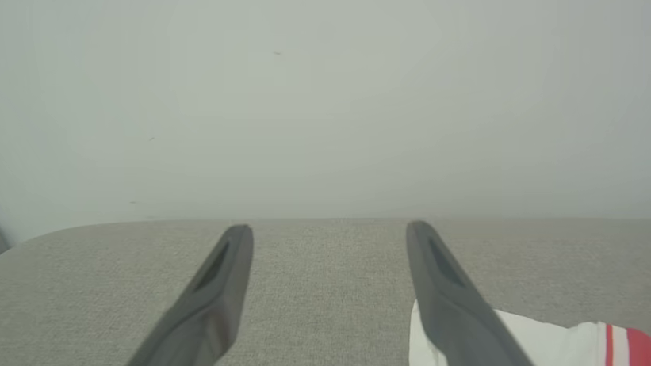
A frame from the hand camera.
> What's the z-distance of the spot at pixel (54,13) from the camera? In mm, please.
Around 546 millimetres.
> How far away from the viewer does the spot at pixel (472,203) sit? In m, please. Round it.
Around 0.60 metres.
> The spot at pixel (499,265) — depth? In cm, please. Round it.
Around 33 centimetres.
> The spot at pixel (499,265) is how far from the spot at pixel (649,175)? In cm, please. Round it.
Around 42 centimetres.
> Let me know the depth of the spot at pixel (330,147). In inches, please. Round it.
Around 23 inches.
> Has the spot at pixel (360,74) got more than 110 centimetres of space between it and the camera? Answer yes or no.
No.
